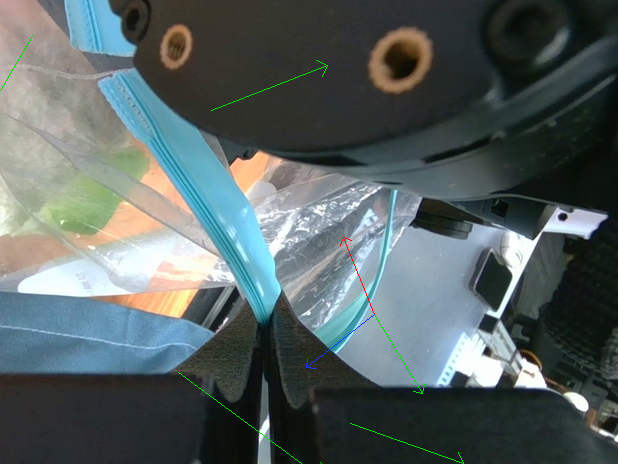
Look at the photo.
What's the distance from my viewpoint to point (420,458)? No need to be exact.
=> 3 centimetres
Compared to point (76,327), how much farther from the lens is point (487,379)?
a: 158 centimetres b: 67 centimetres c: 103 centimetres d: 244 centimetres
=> b
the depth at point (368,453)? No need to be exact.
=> 3 centimetres
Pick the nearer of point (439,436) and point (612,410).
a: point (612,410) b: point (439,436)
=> b
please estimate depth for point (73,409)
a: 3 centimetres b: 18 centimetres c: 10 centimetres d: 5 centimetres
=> a
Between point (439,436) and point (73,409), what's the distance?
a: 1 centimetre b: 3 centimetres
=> b
